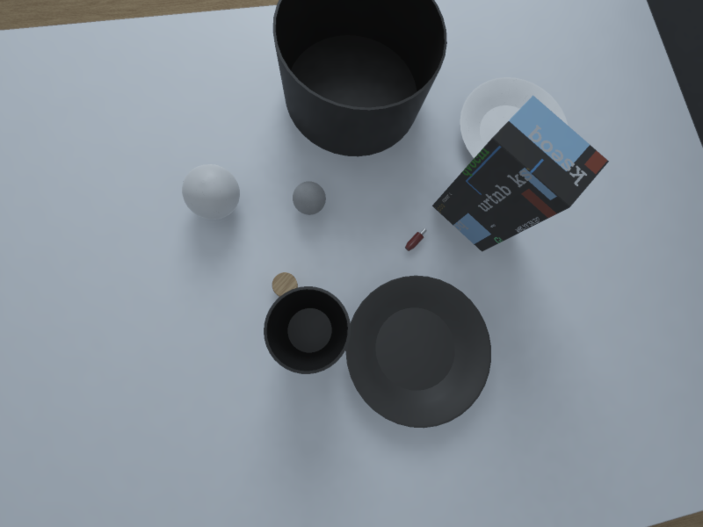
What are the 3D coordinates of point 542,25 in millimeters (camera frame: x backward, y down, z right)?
(-588, -376, 302)

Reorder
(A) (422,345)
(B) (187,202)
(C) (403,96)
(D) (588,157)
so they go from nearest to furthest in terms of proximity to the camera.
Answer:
(D) (588,157), (B) (187,202), (A) (422,345), (C) (403,96)

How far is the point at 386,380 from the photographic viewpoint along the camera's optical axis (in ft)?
1.513

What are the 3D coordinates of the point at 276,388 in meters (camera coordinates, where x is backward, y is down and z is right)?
(-0.454, 0.153, -0.092)

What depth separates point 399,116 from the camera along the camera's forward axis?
44.1cm

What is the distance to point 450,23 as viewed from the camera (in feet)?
1.884

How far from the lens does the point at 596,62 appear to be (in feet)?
1.916

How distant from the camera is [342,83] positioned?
0.534m

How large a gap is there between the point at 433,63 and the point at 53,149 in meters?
0.503

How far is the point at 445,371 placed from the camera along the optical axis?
18.54 inches

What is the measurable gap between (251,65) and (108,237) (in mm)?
306

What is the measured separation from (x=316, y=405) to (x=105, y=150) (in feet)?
1.409

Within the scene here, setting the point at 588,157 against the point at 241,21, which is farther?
the point at 241,21

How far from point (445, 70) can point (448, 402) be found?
0.471 m

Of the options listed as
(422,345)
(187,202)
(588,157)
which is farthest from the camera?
(422,345)

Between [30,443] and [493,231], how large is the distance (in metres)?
0.587

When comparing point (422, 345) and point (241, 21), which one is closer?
point (422, 345)

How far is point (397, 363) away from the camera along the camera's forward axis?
0.468m

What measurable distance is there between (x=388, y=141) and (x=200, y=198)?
0.252m

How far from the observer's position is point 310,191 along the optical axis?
1.507 ft

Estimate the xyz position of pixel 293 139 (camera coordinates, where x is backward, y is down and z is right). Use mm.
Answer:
(-516, -172, -81)

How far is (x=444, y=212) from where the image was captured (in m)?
0.504
